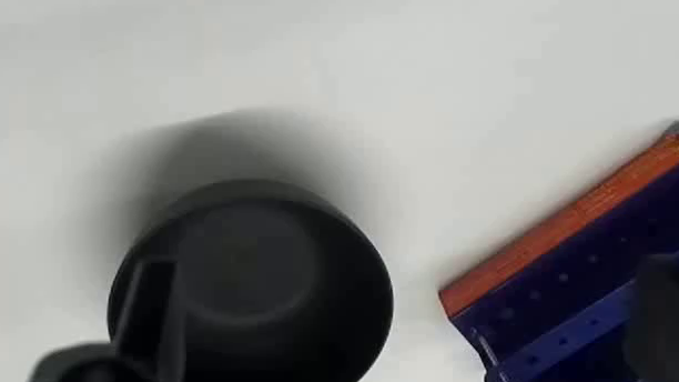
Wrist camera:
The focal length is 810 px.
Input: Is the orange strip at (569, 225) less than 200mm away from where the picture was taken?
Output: Nope
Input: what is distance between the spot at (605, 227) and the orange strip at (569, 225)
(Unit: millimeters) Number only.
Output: 21
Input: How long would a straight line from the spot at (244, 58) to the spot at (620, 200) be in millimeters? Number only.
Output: 251
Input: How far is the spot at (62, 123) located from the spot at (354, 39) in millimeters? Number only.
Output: 182
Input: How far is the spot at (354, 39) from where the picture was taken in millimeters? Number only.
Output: 489
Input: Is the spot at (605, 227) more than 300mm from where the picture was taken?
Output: Yep
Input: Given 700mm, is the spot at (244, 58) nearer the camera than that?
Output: Yep
